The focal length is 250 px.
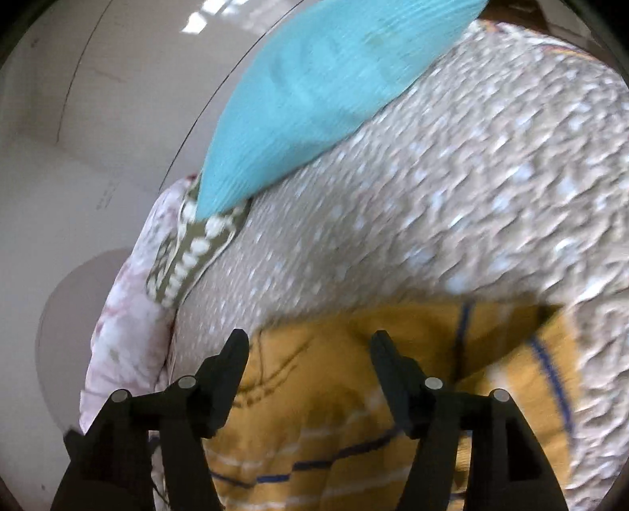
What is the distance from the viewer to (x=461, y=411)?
0.178ft

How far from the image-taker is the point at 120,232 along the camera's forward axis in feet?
4.797

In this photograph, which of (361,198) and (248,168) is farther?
(248,168)

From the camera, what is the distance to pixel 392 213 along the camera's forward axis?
6.10 inches

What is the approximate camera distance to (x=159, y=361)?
1.775 feet

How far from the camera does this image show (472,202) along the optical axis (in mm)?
111

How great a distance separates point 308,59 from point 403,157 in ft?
0.469

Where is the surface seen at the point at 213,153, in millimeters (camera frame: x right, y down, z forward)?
(-125, -128, 270)

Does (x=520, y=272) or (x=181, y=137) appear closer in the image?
(x=520, y=272)

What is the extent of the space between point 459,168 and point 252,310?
230 mm

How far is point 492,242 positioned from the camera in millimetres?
96

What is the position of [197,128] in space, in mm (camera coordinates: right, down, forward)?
(-913, -1020, 1606)

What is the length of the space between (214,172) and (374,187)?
0.204 metres

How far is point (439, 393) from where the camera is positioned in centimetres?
6.2

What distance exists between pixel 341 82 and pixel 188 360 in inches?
18.78

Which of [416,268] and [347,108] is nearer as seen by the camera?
[416,268]

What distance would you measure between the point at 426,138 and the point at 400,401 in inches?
6.56

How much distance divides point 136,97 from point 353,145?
2089 millimetres

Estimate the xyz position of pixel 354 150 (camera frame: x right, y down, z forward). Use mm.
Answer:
(38, -100, 217)

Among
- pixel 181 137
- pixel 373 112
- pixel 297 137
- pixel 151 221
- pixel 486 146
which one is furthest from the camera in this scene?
pixel 181 137

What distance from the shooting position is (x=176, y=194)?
0.965 meters

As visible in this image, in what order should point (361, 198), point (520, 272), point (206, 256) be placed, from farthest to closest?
1. point (206, 256)
2. point (361, 198)
3. point (520, 272)

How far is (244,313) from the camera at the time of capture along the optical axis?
266mm
